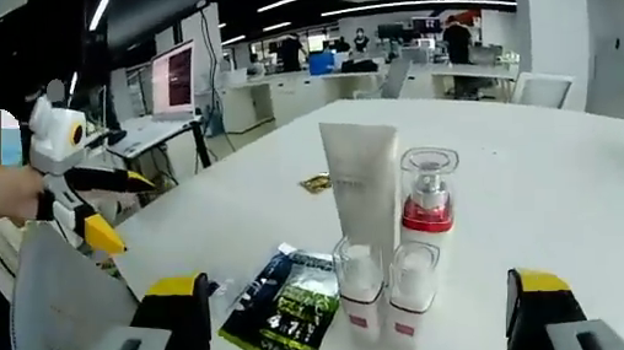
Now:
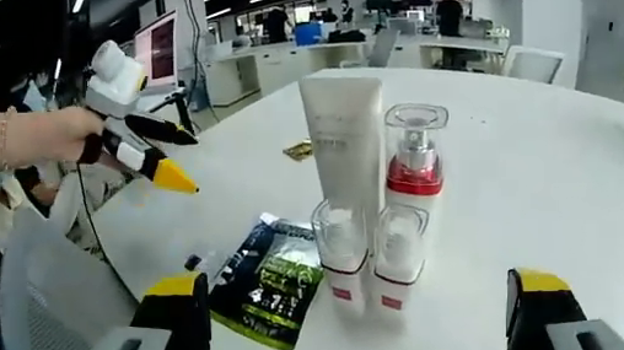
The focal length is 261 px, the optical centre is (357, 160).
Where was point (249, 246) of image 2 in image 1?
[268, 275]
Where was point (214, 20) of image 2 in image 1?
[229, 46]
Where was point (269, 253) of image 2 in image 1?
[287, 282]
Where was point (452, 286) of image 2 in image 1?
[462, 314]
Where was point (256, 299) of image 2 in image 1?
[273, 324]
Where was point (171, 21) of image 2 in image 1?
[188, 50]
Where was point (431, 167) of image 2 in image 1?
[443, 206]
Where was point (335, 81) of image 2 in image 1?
[354, 128]
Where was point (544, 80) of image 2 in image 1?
[554, 105]
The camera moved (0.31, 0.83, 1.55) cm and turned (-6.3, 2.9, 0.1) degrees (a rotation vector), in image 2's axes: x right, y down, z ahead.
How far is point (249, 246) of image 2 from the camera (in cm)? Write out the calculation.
Same point in image 1: (268, 275)
Lens distortion: too large to triangulate
Depth by eye: about 28.3 cm
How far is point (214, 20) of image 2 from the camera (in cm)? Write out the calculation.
Same point in image 1: (229, 46)
Lens distortion: too large to triangulate
Depth by eye: about 461.6 cm
